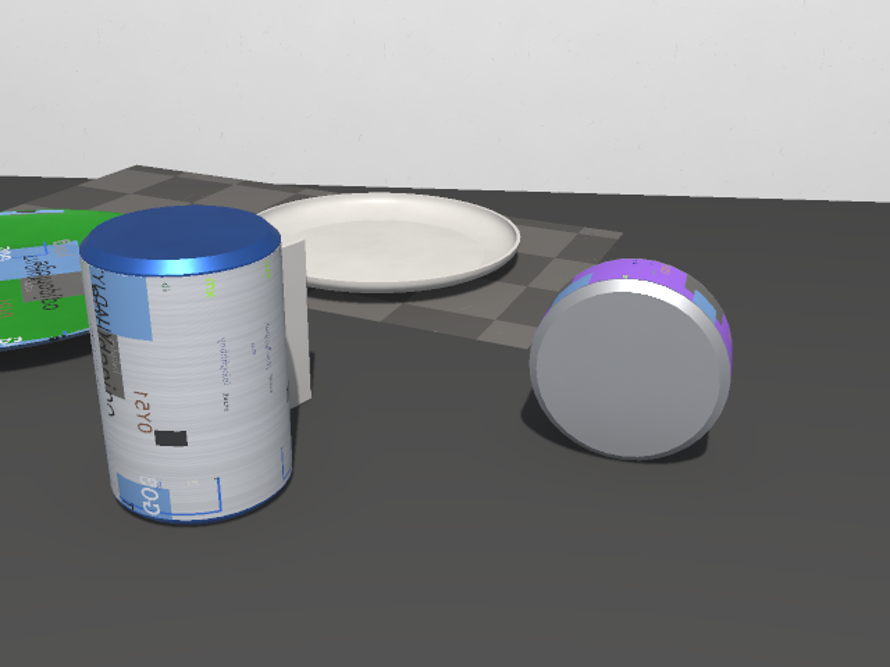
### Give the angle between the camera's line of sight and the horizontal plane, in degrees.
~24°

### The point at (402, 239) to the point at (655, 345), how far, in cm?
~32.2 cm

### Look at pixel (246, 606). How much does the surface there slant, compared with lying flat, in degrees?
~0°

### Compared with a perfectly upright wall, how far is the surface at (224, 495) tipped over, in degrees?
~0°

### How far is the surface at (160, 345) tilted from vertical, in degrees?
~0°

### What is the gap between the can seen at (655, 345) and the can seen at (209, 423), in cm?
~10.5 cm

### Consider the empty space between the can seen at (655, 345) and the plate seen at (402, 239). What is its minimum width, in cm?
~14.6 cm

